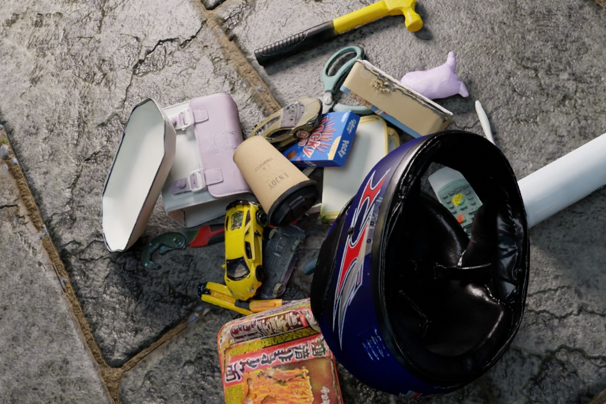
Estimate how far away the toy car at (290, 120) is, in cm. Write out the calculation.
Edge pixels: (252, 136), (315, 97)
Physical size across the view ≈ 11.8 cm
Size in the image = √((315 − 252)² + (136 − 97)²) = 74 px
Focal length ≈ 590 px
Depth = focal length × physical size / size in the image = 590 × 11.8 / 74 = 94.1 cm
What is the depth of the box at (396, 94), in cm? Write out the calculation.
Edge pixels: (350, 71), (445, 128)
Physical size across the view ≈ 17.2 cm
Size in the image = √((445 − 350)² + (128 − 71)²) = 111 px
Depth = focal length × physical size / size in the image = 590 × 17.2 / 111 = 91.4 cm
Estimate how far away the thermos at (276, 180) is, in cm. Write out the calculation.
Edge pixels: (254, 135), (300, 218)
Physical size across the view ≈ 14.3 cm
Size in the image = √((300 − 254)² + (218 − 135)²) = 95 px
Depth = focal length × physical size / size in the image = 590 × 14.3 / 95 = 88.8 cm
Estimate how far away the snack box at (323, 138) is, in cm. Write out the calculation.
Edge pixels: (299, 166), (356, 114)
Physical size across the view ≈ 12.3 cm
Size in the image = √((356 − 299)² + (166 − 114)²) = 77 px
Depth = focal length × physical size / size in the image = 590 × 12.3 / 77 = 94.2 cm
